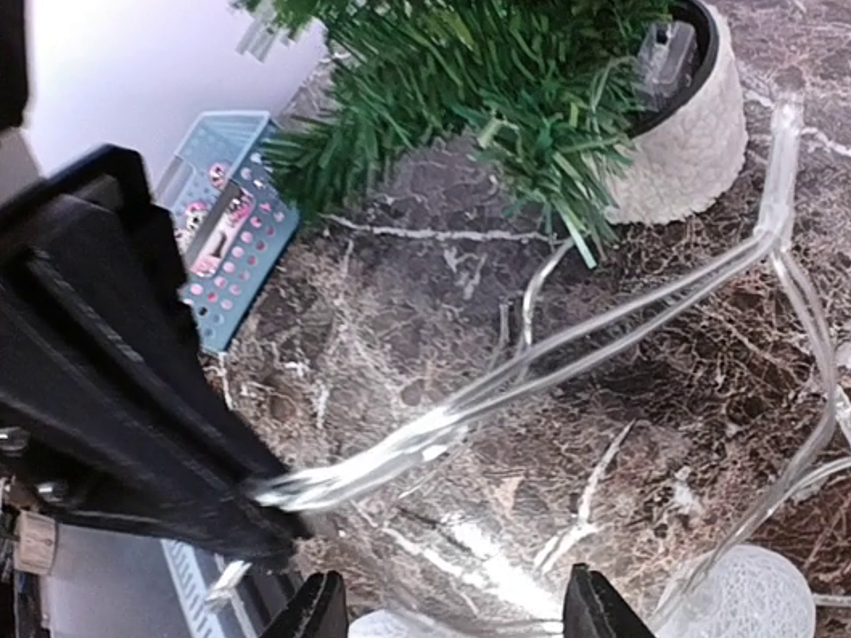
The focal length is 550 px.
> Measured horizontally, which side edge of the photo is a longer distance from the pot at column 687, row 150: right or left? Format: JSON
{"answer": "left"}
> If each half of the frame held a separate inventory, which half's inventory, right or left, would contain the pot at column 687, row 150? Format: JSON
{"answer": "right"}
